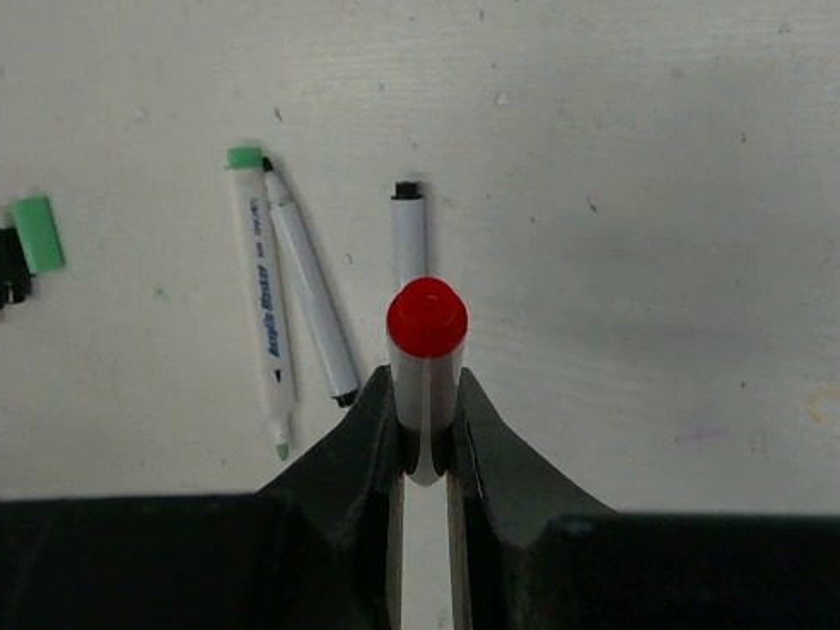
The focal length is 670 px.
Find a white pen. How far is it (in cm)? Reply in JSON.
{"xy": [294, 243], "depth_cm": 22.2}
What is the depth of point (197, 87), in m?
0.234
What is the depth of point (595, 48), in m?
0.182
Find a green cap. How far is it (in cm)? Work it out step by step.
Location: (33, 217)
Edges: (28, 199), (47, 272)
Size in the image = √((47 - 28)² + (272 - 199)²) = 75 px
True size ≈ 3.0 cm
Depth = focal length · true size / size in the image = 670 · 3.0 / 75 = 26.8 cm
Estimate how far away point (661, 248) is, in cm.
18.6
